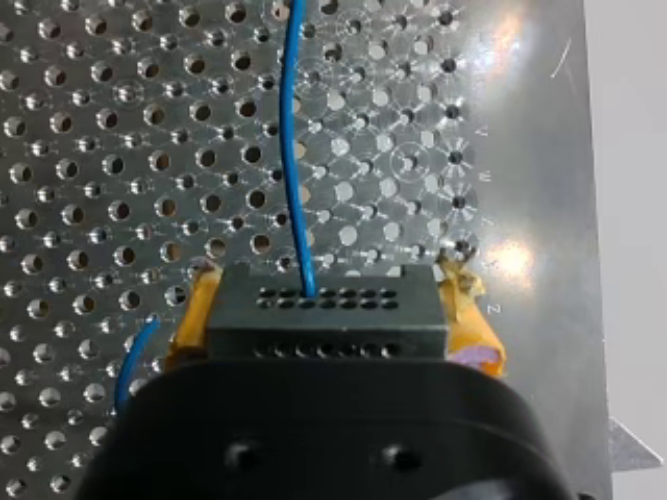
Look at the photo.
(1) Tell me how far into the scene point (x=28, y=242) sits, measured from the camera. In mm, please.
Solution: about 279 mm
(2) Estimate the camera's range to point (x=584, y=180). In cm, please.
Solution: about 30.2 cm
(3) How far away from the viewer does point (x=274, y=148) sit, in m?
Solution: about 0.283 m
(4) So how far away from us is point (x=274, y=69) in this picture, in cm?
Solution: about 28.0 cm
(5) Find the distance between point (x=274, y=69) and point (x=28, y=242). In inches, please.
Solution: about 5.2 in
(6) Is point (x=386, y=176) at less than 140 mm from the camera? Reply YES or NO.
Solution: NO
